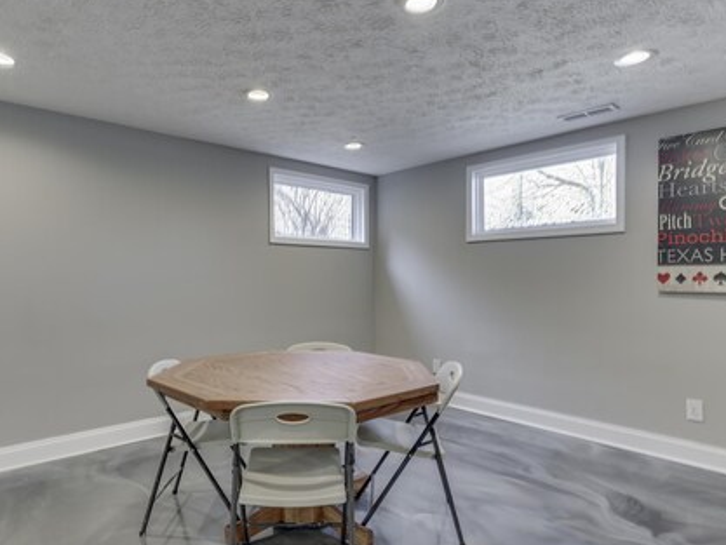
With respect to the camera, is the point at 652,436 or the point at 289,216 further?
the point at 289,216

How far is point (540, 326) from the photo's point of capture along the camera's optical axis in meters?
3.87

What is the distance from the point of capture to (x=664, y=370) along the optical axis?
3.29 m

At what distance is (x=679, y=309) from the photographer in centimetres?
324

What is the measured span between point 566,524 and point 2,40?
3539 millimetres

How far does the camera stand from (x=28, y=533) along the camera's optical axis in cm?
198

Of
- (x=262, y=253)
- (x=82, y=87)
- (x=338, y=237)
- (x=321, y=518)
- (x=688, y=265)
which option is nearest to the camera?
(x=321, y=518)

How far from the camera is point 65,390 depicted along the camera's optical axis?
2932mm

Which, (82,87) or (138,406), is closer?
(82,87)

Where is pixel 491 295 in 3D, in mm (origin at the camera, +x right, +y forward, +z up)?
(1105, 4154, -211)

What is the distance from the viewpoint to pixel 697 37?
2.34 m

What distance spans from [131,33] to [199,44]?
299 mm

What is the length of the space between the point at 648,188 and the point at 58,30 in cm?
362

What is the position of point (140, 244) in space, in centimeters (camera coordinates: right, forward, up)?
(-170, 334, 21)

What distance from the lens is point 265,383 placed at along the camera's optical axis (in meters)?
2.00

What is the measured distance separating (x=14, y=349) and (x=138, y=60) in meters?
1.97

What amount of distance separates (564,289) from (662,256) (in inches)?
26.4

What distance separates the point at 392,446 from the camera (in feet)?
6.89

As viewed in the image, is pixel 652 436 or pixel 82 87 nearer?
pixel 82 87

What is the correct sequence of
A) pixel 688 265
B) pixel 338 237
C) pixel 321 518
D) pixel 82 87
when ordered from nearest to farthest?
pixel 321 518, pixel 82 87, pixel 688 265, pixel 338 237

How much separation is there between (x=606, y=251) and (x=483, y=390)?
152 cm

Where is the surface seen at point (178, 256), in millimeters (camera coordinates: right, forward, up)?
(-1484, 3540, 119)

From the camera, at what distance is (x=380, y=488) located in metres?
2.59
